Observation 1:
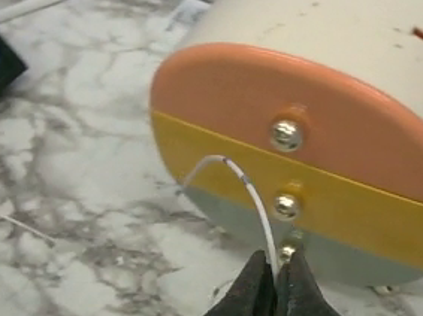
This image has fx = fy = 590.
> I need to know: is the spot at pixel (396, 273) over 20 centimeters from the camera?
yep
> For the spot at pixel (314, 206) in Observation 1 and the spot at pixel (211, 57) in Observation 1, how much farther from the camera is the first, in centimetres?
about 6 centimeters
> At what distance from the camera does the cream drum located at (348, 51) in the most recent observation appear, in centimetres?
about 32 centimeters
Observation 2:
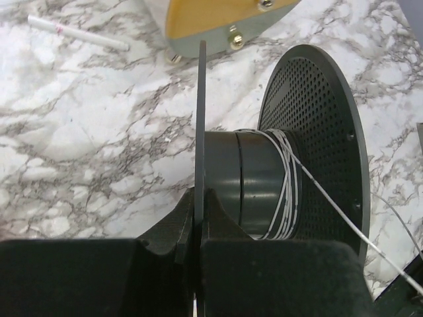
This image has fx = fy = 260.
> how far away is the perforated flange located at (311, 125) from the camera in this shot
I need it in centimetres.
about 15 centimeters
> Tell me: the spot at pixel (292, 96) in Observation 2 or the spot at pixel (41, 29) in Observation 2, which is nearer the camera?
the spot at pixel (292, 96) in Observation 2
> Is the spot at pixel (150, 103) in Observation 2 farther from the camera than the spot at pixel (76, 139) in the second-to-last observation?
nope
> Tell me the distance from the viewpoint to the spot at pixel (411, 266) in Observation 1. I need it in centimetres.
about 40 centimeters
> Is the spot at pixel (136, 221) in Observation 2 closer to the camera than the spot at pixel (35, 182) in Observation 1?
yep
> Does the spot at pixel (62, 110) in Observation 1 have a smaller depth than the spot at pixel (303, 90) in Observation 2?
nope
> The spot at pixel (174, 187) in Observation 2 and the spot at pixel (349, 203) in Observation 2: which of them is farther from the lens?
the spot at pixel (174, 187) in Observation 2
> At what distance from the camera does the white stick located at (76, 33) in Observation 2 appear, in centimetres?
about 34 centimeters
